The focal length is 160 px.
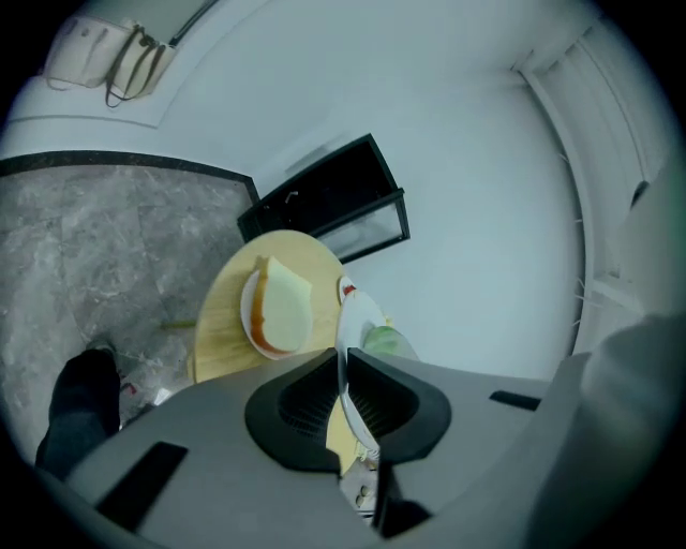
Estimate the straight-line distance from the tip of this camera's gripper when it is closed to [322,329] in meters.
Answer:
0.25

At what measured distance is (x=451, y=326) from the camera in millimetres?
1139

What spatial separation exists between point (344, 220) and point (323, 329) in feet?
1.94

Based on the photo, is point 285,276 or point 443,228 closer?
point 285,276

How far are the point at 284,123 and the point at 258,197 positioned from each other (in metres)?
0.61

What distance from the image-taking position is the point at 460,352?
46.08 inches

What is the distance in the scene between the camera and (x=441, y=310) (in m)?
1.13

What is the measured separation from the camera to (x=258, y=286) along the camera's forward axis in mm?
211

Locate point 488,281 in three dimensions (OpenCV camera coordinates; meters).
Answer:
(1.118, 0.083, 0.986)

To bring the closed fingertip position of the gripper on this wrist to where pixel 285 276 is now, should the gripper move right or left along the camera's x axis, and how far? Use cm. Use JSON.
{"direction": "left", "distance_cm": 9.8}

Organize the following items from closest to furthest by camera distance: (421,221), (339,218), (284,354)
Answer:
(284,354) < (339,218) < (421,221)

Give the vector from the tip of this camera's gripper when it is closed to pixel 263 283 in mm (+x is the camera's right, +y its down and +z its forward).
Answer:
(-117, -35, 103)

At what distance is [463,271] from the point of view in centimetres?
102.1

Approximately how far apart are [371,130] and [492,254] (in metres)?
1.25

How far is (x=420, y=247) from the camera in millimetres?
1057

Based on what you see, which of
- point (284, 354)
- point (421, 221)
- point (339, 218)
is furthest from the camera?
point (421, 221)

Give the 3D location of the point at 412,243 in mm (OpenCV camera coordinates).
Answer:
(490, -186, 1065)

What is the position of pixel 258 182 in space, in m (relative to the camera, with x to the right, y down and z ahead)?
(-0.682, -0.727, 1.159)

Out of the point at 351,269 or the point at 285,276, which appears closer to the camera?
the point at 285,276

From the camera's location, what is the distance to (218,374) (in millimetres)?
137

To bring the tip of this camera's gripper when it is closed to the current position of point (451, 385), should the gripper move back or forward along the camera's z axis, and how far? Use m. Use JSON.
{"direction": "back", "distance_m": 0.056}

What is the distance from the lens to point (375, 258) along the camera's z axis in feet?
3.77

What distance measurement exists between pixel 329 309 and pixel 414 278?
91.0cm

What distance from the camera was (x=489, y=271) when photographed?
3.180 ft

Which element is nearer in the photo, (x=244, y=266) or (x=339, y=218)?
(x=244, y=266)

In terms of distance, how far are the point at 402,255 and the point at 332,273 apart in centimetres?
77.2

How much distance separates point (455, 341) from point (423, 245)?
891mm
